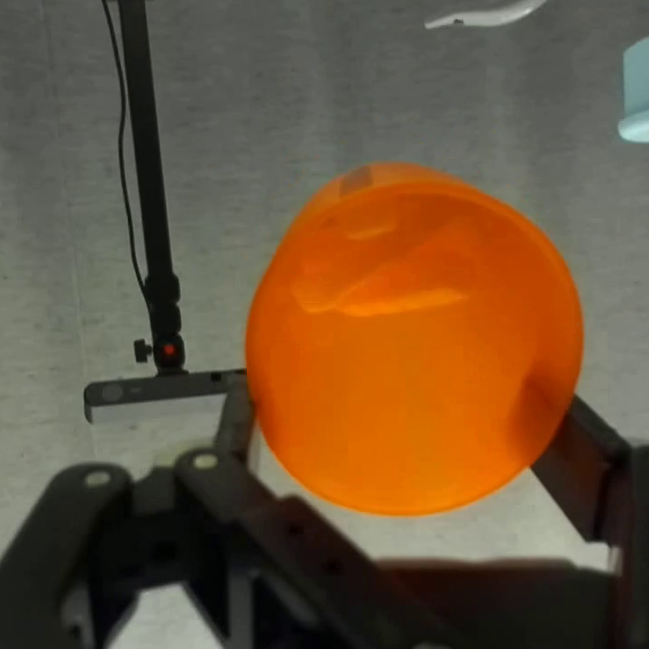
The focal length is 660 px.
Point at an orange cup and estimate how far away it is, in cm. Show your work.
Position in the image: (415, 397)
Endpoints: (333, 503), (490, 196)
Span in pixels = sqrt((490 - 333)**2 + (503 - 196)**2) = 345 px
Physical span ~ 8.3 cm
Depth = focal length * physical span / span in pixels = 660 * 8.3 / 345 = 15.9 cm
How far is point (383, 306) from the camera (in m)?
0.154
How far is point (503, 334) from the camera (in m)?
0.155
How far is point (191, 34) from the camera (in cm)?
102.4
